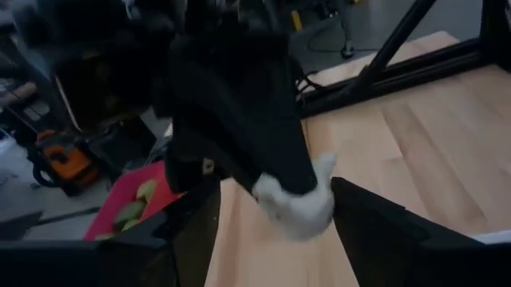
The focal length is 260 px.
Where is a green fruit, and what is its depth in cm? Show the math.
Position in the image: (146, 188)
Endpoints: (142, 199), (149, 180)
Apparent size = √((149 - 142)² + (199 - 180)²) = 20 px
Actual size ≈ 4.3 cm
Distance = focal length · actual size / apparent size = 260 · 4.3 / 20 = 55.9 cm
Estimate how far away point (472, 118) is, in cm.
37.4
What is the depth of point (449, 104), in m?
0.411
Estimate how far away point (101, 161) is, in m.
2.347
